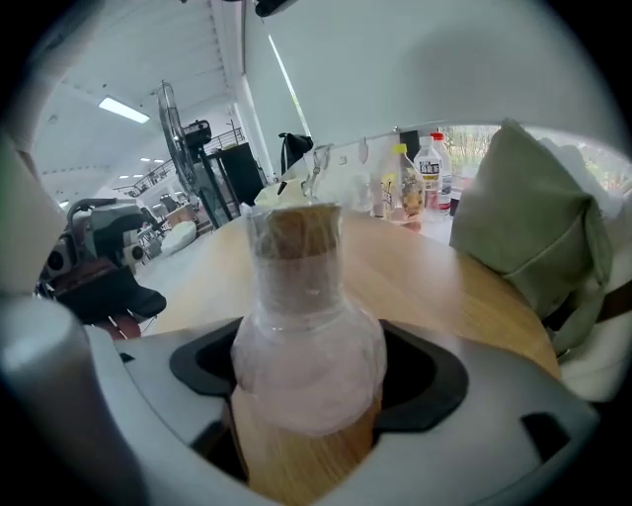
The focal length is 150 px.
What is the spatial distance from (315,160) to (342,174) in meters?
0.125

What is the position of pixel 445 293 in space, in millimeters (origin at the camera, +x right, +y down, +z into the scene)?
(141, 46, 130)

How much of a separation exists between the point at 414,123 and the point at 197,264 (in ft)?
2.349

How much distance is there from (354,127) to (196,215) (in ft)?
13.083

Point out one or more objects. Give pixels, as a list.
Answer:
- container (305,336)
- cork stopper (293,228)

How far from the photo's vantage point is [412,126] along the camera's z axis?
0.968 feet

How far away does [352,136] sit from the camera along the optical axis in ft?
1.846

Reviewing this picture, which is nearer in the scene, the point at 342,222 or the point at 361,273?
the point at 361,273

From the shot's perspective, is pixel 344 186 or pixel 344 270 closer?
pixel 344 270

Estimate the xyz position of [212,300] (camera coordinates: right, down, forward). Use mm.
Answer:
(-175, 86, 221)

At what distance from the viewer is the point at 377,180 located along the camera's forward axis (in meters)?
0.395

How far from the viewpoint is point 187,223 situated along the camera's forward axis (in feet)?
8.931

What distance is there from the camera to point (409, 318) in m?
0.124

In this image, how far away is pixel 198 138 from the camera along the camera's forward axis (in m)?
0.687

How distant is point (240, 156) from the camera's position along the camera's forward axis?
4.885ft

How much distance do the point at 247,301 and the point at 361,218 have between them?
0.917ft

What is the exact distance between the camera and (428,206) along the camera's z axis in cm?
34.6

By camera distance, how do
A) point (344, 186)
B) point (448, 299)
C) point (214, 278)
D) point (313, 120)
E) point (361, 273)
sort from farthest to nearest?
point (313, 120) → point (344, 186) → point (214, 278) → point (361, 273) → point (448, 299)
